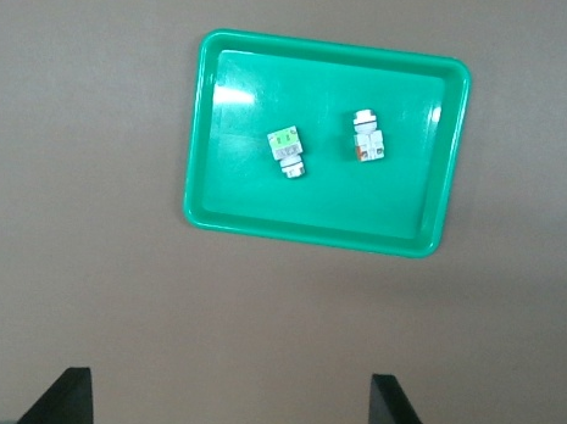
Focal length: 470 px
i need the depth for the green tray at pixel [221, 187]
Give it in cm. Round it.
64 centimeters.

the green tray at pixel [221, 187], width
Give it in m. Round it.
0.34 meters.

